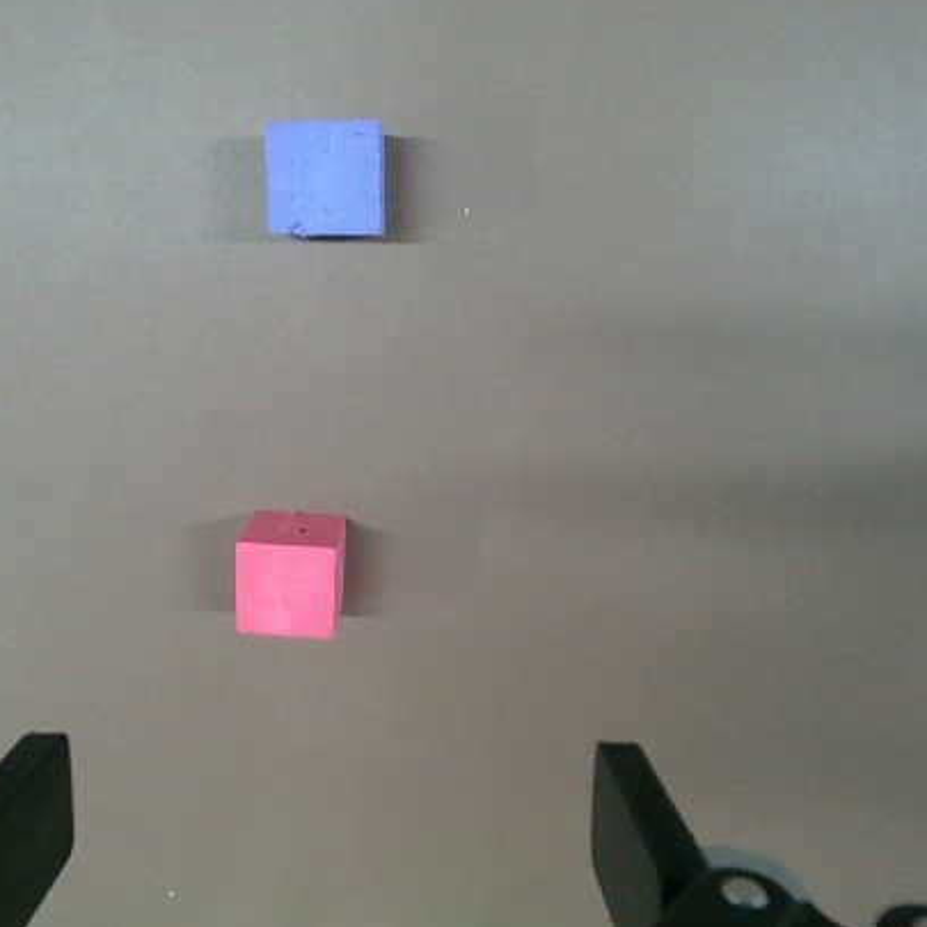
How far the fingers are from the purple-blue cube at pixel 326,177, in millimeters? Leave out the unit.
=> 375
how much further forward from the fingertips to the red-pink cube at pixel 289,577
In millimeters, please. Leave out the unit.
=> 364
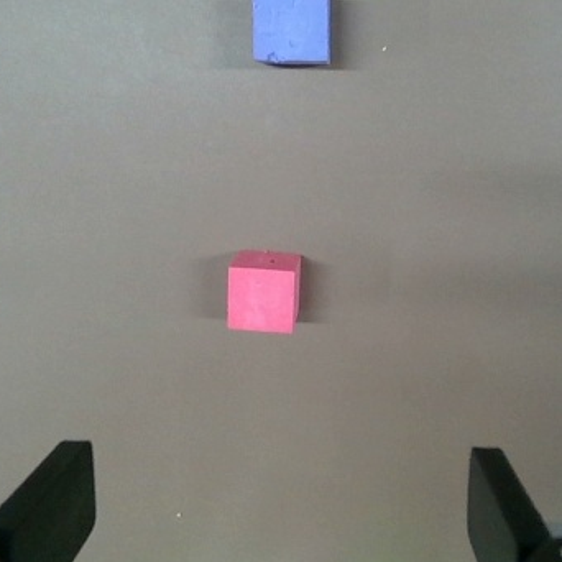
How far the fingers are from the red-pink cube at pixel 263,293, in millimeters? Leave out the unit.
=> 410
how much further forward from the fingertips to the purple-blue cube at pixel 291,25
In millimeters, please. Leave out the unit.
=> 373
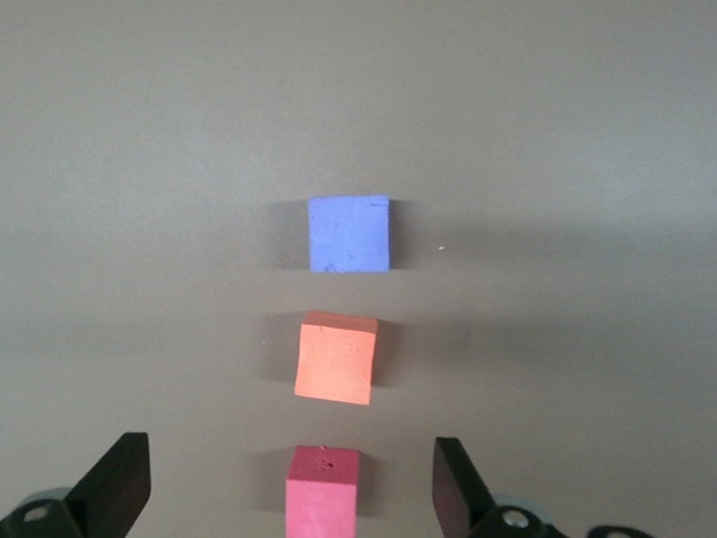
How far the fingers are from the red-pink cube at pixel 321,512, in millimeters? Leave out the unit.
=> 281
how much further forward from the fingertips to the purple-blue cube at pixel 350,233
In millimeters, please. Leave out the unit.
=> 216
